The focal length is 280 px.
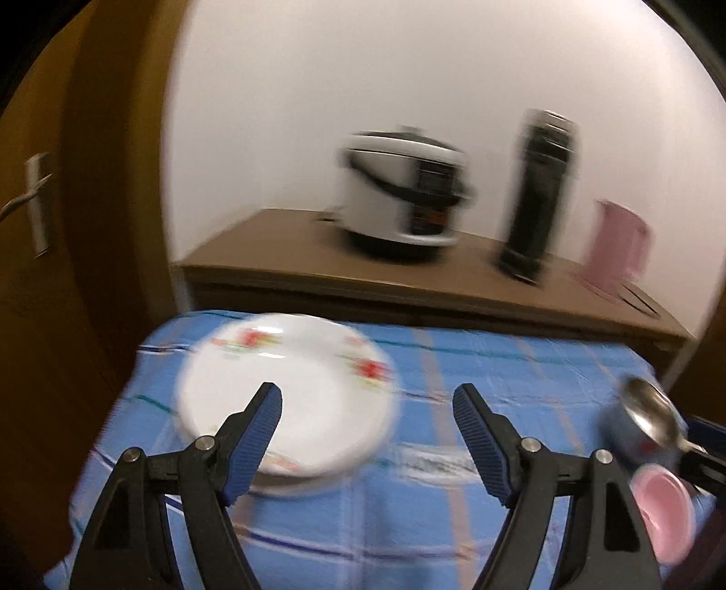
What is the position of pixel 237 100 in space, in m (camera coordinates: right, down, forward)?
(-0.248, -0.415, 0.384)

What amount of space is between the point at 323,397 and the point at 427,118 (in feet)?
2.23

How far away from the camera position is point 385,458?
0.666 ft

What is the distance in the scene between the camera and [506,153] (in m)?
0.60

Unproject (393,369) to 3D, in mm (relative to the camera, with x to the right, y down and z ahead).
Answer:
(30, 60, 295)

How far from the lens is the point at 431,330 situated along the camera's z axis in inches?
14.46

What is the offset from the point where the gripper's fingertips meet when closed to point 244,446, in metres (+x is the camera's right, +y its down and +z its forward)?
(-0.038, 0.007, -0.056)

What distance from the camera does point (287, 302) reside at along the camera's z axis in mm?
389

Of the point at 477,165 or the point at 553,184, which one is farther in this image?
the point at 477,165

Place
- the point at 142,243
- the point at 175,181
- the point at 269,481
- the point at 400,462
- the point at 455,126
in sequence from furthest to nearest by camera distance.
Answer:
the point at 455,126 → the point at 175,181 → the point at 142,243 → the point at 400,462 → the point at 269,481

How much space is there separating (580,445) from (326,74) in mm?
865

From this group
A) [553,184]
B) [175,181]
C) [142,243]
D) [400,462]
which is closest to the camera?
[400,462]

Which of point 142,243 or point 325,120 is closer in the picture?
point 142,243

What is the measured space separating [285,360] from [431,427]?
0.16 m

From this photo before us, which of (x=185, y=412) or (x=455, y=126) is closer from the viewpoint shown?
(x=185, y=412)

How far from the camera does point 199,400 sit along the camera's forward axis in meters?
0.19

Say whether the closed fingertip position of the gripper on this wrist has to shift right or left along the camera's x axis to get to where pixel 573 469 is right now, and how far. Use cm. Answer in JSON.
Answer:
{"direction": "right", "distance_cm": 6.3}

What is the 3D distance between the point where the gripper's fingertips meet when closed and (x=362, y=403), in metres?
0.10

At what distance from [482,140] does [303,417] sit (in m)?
0.75

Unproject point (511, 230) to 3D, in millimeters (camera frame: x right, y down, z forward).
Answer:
(273, -155, 454)

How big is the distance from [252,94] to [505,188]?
684mm

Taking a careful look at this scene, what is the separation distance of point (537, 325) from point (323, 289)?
0.35m

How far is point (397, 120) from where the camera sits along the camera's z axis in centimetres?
57.4

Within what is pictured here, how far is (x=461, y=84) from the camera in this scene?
50.7 centimetres

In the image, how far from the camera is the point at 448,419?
0.24 metres

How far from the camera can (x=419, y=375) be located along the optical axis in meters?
0.29

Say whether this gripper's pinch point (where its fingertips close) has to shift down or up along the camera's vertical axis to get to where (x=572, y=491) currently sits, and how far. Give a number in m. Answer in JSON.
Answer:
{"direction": "down", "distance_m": 0.019}
